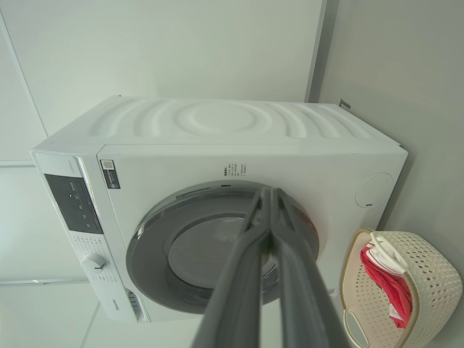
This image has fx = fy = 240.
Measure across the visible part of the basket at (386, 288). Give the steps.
True size ≈ 26.5 cm
Edges: (340, 288), (462, 288)
Apparent size = 462 - 340 = 122 px
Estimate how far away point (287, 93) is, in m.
1.07
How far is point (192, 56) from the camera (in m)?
0.93
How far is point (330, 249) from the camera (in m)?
0.65
